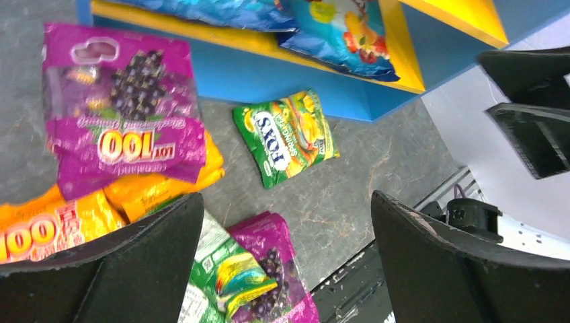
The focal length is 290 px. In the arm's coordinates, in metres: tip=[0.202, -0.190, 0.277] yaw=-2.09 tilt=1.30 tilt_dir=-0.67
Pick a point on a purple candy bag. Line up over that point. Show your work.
Purple candy bag: at (125, 126)
Going straight down, the gripper lands at: (184, 246)
Offset right in the image ≈ -0.087 m
Offset up in the image ≈ 0.094 m
Image right, in the arm's axes = (cos(yaw), sin(yaw)) = (cos(-2.09), sin(-2.09)) = (-0.496, -0.868)
Image up, in the arm's axes = (-sin(yaw), cos(yaw)) = (0.868, -0.496)
Move = offset right × image right + offset up × image up = -0.087 × (-0.496, -0.868) + 0.094 × (0.868, -0.496) = (0.125, 0.029) m
New position = tip + move = (0.202, -0.190) + (0.125, 0.029) = (0.327, -0.161) m
Distance to move = √(0.125² + 0.029²) = 0.128 m
Lined up already (within 0.02 m)? 0.128 ≥ 0.02, so no
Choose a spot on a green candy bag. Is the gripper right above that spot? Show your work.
Green candy bag: at (281, 124)
Going straight down, the gripper lands at: (184, 246)
Offset right in the image ≈ 0.122 m
Offset up in the image ≈ 0.193 m
Image right, in the arm's axes = (cos(yaw), sin(yaw)) = (cos(-2.09), sin(-2.09)) = (-0.496, -0.868)
Image up, in the arm's axes = (-sin(yaw), cos(yaw)) = (0.868, -0.496)
Move = offset right × image right + offset up × image up = 0.122 × (-0.496, -0.868) + 0.193 × (0.868, -0.496) = (0.107, -0.202) m
New position = tip + move = (0.202, -0.190) + (0.107, -0.202) = (0.309, -0.392) m
Distance to move = √(0.107² + (-0.202)²) = 0.229 m
Lined up (within 0.02 m)? 0.229 ≥ 0.02, so no
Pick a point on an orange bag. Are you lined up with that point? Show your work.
Orange bag: at (44, 228)
Going straight down, the gripper lands at: (184, 246)
Offset right in the image ≈ -0.133 m
Offset up in the image ≈ 0.002 m
Image right, in the arm's axes = (cos(yaw), sin(yaw)) = (cos(-2.09), sin(-2.09)) = (-0.496, -0.868)
Image up, in the arm's axes = (-sin(yaw), cos(yaw)) = (0.868, -0.496)
Move = offset right × image right + offset up × image up = -0.133 × (-0.496, -0.868) + 0.002 × (0.868, -0.496) = (0.068, 0.114) m
New position = tip + move = (0.202, -0.190) + (0.068, 0.114) = (0.270, -0.076) m
Distance to move = √(0.068² + 0.114²) = 0.133 m
Lined up (within 0.02 m)? 0.133 ≥ 0.02, so no
